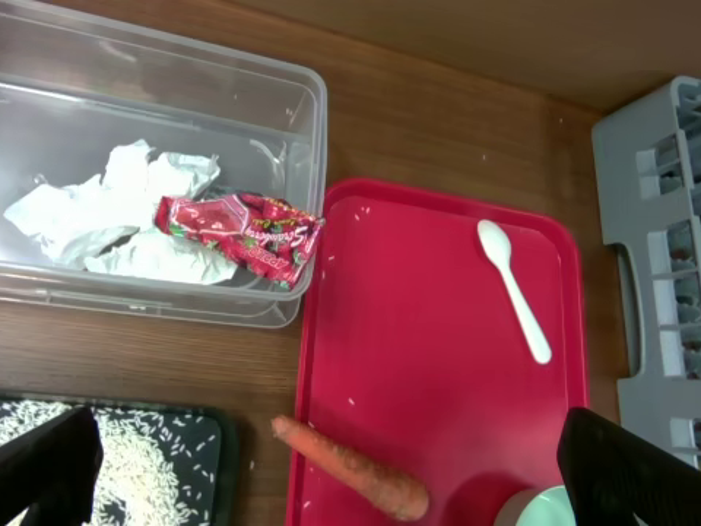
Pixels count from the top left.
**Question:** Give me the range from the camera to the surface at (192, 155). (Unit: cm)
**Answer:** 42.5 centimeters.

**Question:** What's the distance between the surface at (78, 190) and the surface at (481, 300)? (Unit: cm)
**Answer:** 37.8 centimeters.

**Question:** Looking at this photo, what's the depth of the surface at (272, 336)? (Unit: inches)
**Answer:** 16.3 inches.

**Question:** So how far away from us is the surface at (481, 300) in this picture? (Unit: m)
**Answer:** 0.484 meters.

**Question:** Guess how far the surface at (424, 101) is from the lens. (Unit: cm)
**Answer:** 52.7 centimeters.

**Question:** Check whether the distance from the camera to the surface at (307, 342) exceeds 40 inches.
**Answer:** No.

